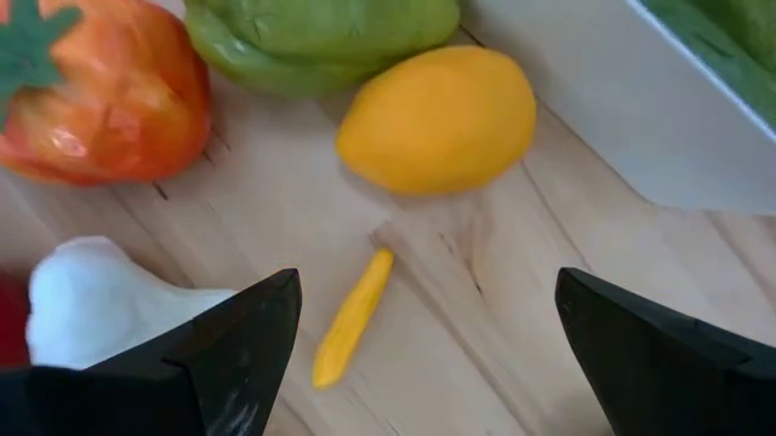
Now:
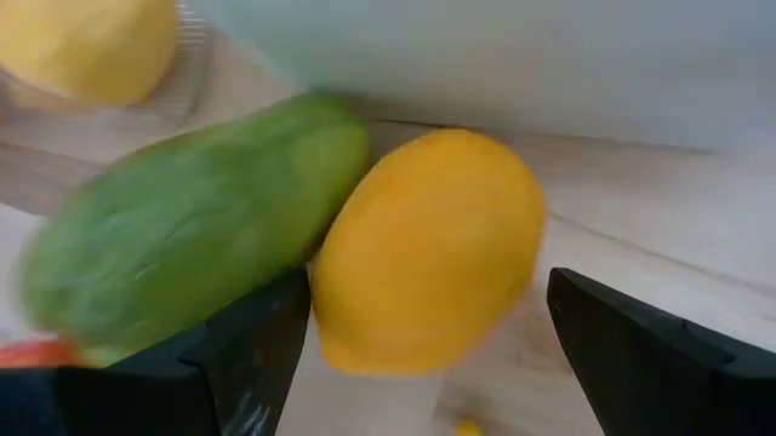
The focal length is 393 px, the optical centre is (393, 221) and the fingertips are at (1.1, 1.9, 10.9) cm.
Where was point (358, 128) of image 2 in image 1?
[455, 17]
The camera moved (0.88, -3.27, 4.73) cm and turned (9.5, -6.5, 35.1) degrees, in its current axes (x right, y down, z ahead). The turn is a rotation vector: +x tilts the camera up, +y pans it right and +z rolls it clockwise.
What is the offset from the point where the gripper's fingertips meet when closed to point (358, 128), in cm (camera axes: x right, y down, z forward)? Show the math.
Match in image 1: (455, 17)
Lens distortion: small
Corrected for the turn = (455, 17) rotated by (-9.5, 6.5, -35.1) degrees = (390, 78)
Shift in y = 78 - 128 = -50 px
Pixels from centre = 78 - 221 = -143 px
Depth = (focal length · move down - pixels from centre · move ahead) / shift = (393 · (-3.27) - (-143) · 4.73) / (-50) = (-1285.11 - (-676.39)) / (-50) = -608.72 / (-50) = 12.2 cm
Right of the camera = (x - centre x) · depth / focal length = (358 - 393) · 12.2 / 393 = -1.1 cm
Down from the camera = (y - centre y) · depth / focal length = (128 - 221) · 12.2 / 393 = -2.9 cm
Offset = (right, down, depth) - fingertips = (-1.1, -2.9, 12.2) - (1.1, 1.9, 10.9) = (-2.2, -4.8, 1.3) cm
Would closing now pinch that exact spot? no
